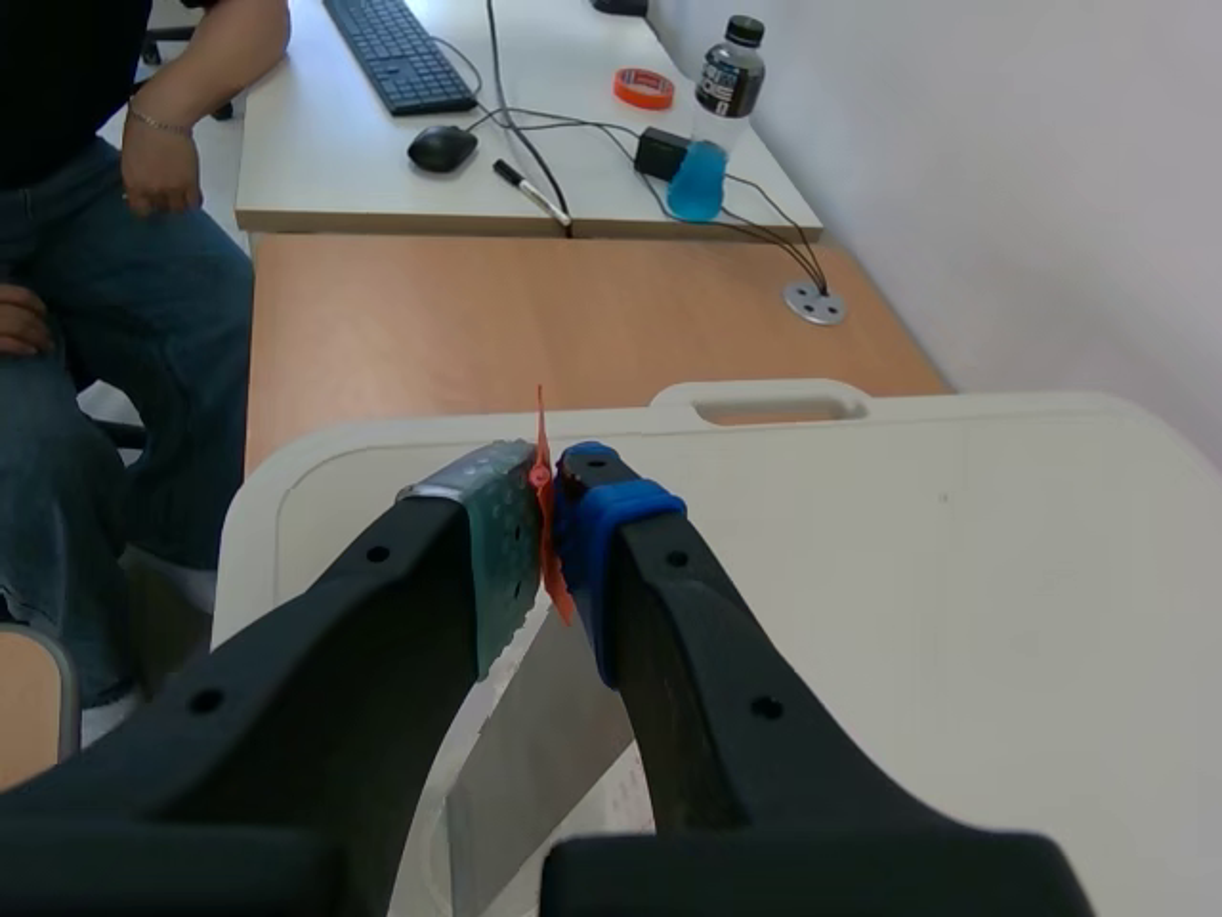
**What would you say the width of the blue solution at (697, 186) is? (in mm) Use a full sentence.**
Measured across, the blue solution at (697, 186) comes to 59 mm.

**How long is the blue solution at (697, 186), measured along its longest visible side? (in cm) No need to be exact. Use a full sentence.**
In real life, the blue solution at (697, 186) is about 9 cm long.

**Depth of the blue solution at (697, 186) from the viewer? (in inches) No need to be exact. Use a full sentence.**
From the lens, the blue solution at (697, 186) is about 35 in away.

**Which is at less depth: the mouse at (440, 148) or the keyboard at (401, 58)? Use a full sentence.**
Checking the mouse at (440, 148) against the keyboard at (401, 58), the one with less depth is the mouse.

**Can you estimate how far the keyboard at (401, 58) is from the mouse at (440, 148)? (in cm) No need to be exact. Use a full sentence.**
A straight line from the mouse at (440, 148) to the keyboard at (401, 58) would be 24 cm long.

